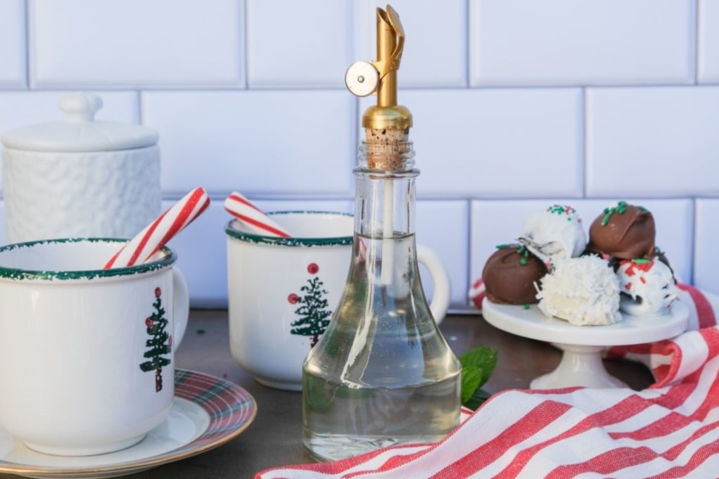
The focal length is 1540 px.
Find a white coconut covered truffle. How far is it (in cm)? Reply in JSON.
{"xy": [581, 292], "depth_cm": 91.1}
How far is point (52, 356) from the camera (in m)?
0.79
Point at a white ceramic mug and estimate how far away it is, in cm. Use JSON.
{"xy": [294, 291], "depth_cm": 91.3}
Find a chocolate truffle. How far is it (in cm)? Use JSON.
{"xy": [623, 232], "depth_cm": 95.9}
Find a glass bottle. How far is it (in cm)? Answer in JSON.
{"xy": [380, 328], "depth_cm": 80.4}
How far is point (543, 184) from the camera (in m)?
1.14
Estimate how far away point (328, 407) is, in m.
0.80
